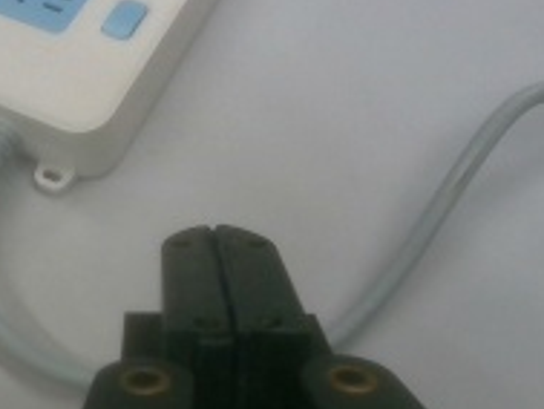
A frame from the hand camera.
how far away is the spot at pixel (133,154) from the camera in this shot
Roughly 221 mm from the viewpoint.

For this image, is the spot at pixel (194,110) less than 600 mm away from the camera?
Yep.

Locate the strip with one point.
(105,21)

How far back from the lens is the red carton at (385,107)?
I don't see any red carton in this image.

